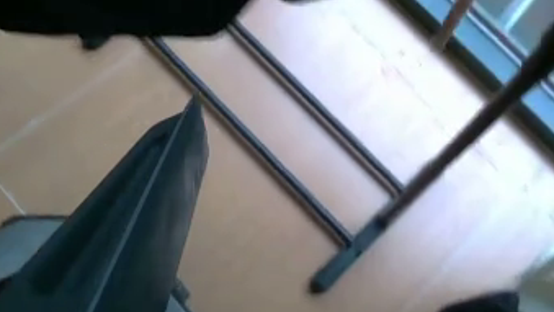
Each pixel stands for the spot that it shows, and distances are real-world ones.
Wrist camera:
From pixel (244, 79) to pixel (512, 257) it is 0.697 m.
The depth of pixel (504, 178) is 1.112 m.
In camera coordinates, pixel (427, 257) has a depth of 1.065 m.
